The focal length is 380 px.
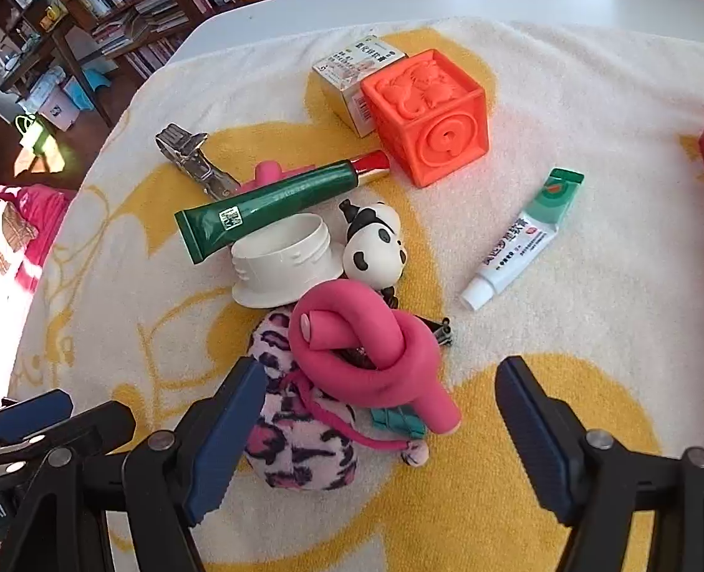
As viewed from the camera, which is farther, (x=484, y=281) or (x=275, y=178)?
(x=275, y=178)

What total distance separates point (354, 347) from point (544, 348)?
90 mm

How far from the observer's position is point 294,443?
0.144m

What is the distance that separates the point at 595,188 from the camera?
18.0 centimetres

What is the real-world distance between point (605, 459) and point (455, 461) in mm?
104

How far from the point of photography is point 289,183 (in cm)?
20.2

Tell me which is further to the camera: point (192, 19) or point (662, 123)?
point (192, 19)

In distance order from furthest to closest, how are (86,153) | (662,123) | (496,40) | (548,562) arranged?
(86,153), (496,40), (662,123), (548,562)

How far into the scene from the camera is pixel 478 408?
6.42 inches

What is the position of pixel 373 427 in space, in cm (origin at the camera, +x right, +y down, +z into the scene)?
(0.9, 6.8, 17.4)

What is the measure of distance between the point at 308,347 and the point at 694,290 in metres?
0.197

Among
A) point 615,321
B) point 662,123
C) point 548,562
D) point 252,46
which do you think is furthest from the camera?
point 252,46

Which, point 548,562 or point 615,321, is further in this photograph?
point 615,321

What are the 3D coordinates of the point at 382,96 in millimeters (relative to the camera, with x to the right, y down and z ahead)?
(16, -103, 190)

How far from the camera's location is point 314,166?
23.6 cm

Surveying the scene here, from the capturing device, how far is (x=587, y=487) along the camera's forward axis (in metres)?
0.061

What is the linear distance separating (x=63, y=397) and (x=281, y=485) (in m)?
0.149

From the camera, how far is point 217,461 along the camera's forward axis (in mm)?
80

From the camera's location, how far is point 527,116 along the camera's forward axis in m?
0.212

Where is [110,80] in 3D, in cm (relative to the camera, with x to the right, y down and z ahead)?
(-182.8, -146.9, 211.5)

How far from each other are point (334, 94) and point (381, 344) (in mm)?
172

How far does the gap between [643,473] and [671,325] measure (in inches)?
4.97

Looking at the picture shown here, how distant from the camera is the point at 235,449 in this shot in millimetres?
91
